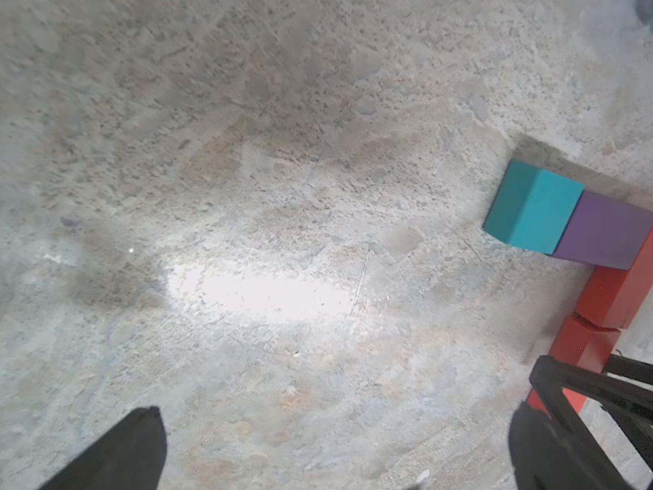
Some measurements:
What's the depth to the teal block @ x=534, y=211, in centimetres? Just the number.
14.4
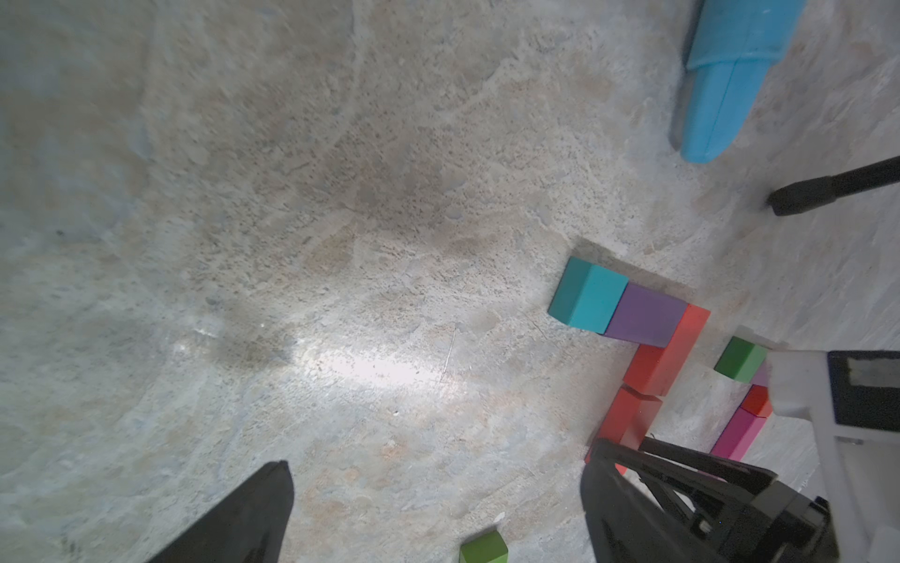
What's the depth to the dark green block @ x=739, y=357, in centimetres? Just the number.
24.4
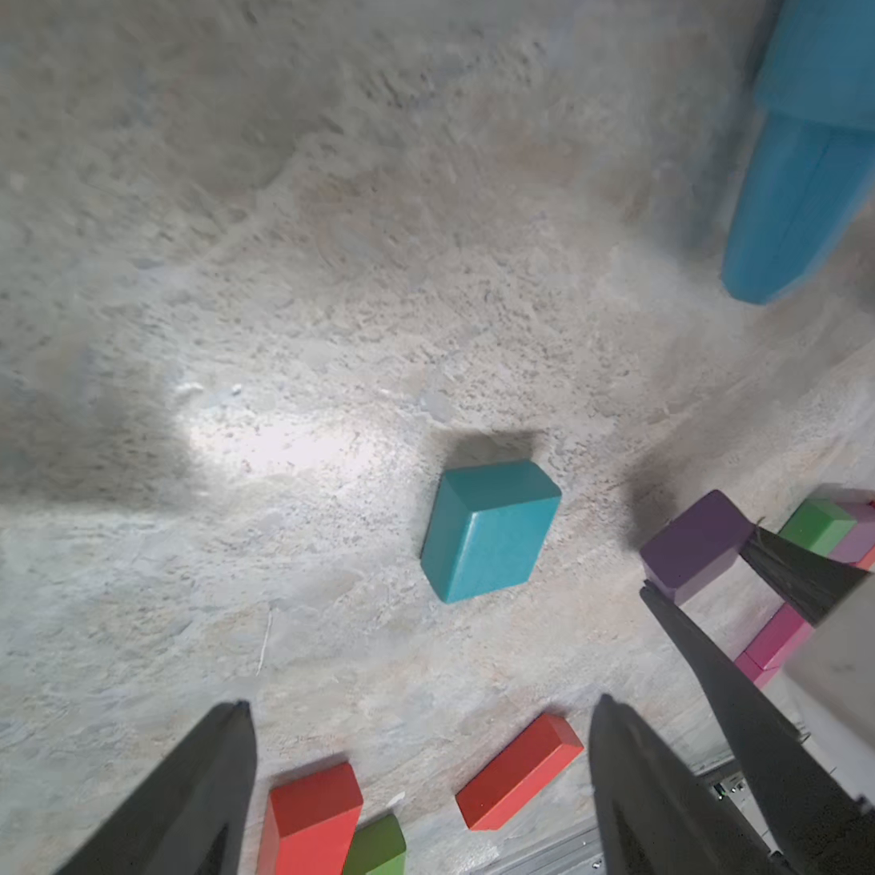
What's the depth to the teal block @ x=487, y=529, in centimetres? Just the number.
13.1
